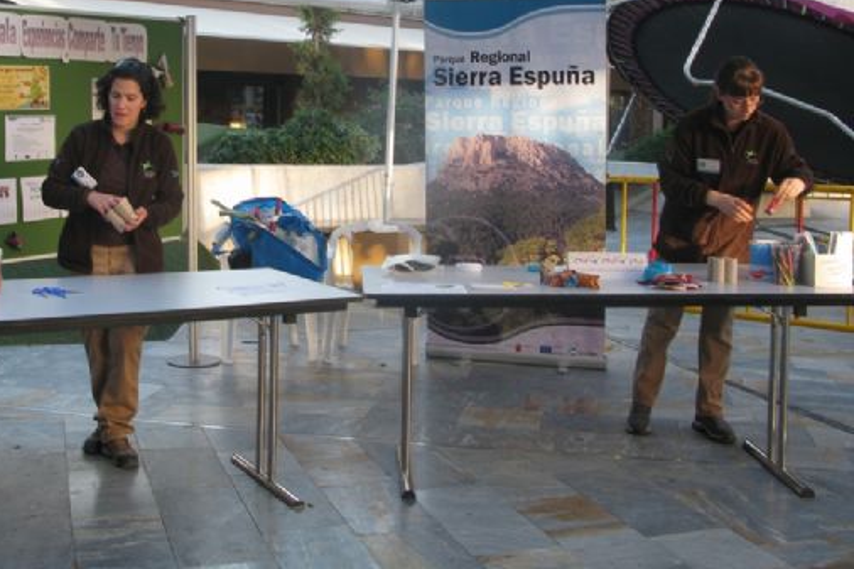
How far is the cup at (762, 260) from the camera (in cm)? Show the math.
Edge pixels: (763, 239), (763, 277)
Physical size ≈ 15.8 cm
Size in the image = 277 - 239 = 38 px
Focal length ≈ 1090 px
Depth = focal length × physical size / size in the image = 1090 × 15.8 / 38 = 453.2 cm
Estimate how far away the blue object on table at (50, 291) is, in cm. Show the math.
Edge pixels: (32, 291), (73, 292)
Physical size ≈ 14.9 cm
Size in the image = √((73 - 32)² + (292 - 291)²) = 41 px
Depth = focal length × physical size / size in the image = 1090 × 14.9 / 41 = 396.1 cm
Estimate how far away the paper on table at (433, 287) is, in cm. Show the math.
Edge pixels: (390, 287), (466, 289)
Physical size ≈ 29.6 cm
Size in the image = √((466 - 390)² + (289 - 287)²) = 76 px
Depth = focal length × physical size / size in the image = 1090 × 29.6 / 76 = 424.5 cm
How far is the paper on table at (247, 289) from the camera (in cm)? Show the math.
Edge pixels: (219, 290), (285, 287)
Physical size ≈ 24.5 cm
Size in the image = √((285 - 219)² + (290 - 287)²) = 66 px
Depth = focal length × physical size / size in the image = 1090 × 24.5 / 66 = 404.6 cm
